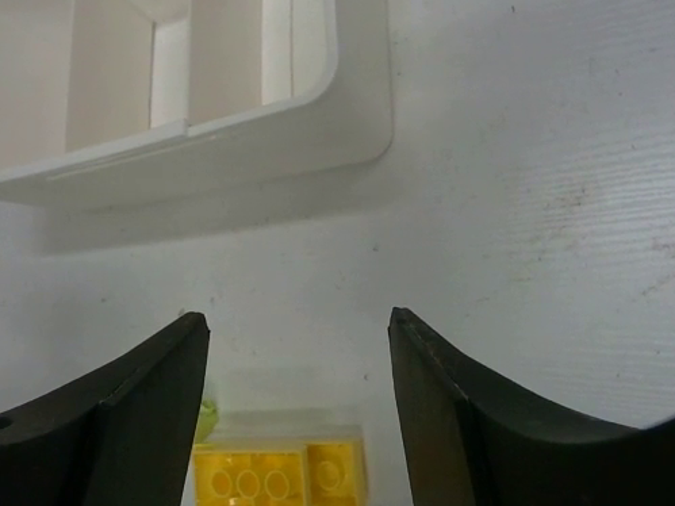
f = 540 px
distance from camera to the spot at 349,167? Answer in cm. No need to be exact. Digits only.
28

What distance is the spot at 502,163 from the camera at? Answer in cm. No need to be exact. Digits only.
24

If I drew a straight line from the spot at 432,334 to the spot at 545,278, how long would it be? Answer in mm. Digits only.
128

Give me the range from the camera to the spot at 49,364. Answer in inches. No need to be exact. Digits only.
14

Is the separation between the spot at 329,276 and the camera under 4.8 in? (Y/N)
N.

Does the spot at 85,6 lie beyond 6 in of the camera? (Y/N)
Y.

